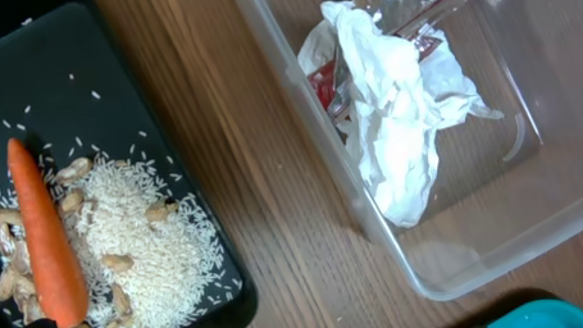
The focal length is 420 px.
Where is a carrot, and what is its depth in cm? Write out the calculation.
Pixel: (54, 264)
Endpoints: (19, 140), (72, 327)
Size in pixels = sqrt((72 - 19)**2 + (327 - 140)**2) = 194 px
Physical size ~ 13.4 cm
Depth = focal length * physical size / size in pixels = 420 * 13.4 / 194 = 29.0 cm
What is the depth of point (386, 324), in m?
0.328
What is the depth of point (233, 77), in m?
0.307
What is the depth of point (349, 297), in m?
0.324
